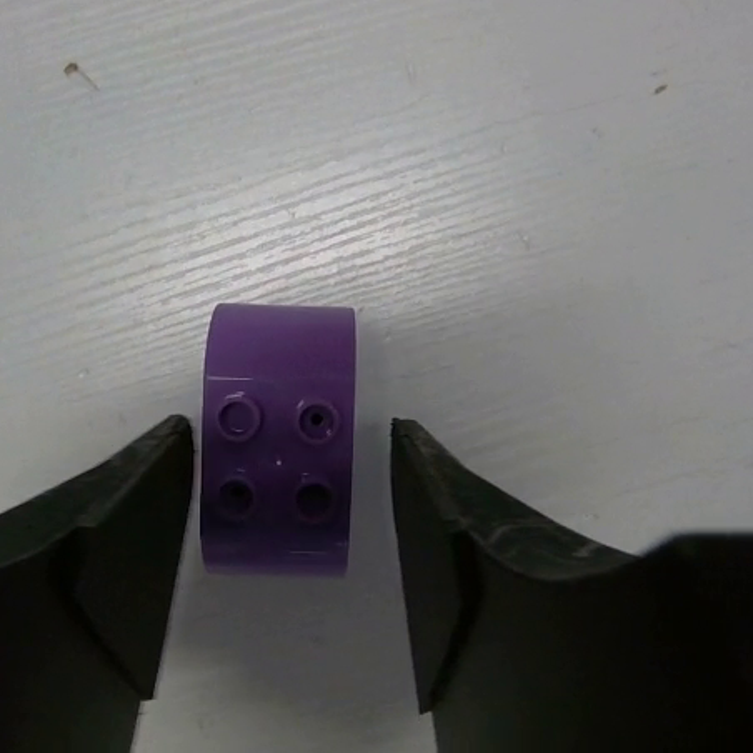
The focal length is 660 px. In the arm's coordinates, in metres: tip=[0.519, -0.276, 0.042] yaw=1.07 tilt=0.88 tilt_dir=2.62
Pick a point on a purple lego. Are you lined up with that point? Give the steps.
Purple lego: at (280, 362)
Going straight down, the gripper lands at: (290, 433)
Gap right in the picture ≈ -0.001 m
Gap up in the picture ≈ 0.017 m
Picture right, in the arm's axes = (cos(yaw), sin(yaw)) = (cos(1.07), sin(1.07)) = (0.480, 0.877)
Picture up, in the arm's axes = (-sin(yaw), cos(yaw)) = (-0.877, 0.480)
Move = gap right × picture right + gap up × picture up = -0.001 × (0.480, 0.877) + 0.017 × (-0.877, 0.480) = (-0.015, 0.007) m
Target = tip + move = (0.519, -0.276) + (-0.015, 0.007) = (0.504, -0.269) m
Length of the move = √((-0.015)² + 0.007²) = 0.017 m
Lined up (within 0.02 m)? 0.017 < 0.02, so yes
